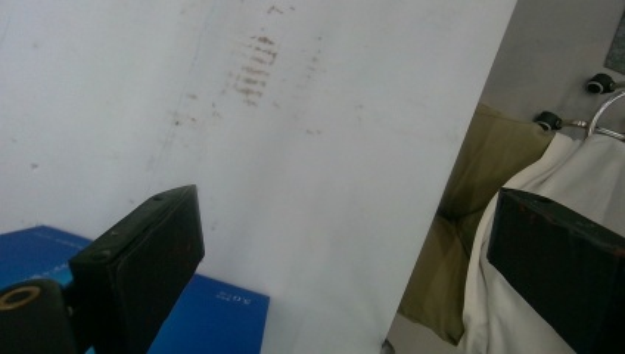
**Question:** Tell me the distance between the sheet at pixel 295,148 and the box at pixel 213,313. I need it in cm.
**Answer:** 17.6 cm

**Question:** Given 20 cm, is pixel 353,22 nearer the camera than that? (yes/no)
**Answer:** No

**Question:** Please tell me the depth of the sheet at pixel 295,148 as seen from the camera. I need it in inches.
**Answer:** 13.4 in

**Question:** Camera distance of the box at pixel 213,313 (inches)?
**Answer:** 10.6 in

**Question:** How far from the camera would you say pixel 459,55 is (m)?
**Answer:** 0.348 m

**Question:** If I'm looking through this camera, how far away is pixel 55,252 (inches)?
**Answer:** 10.9 in

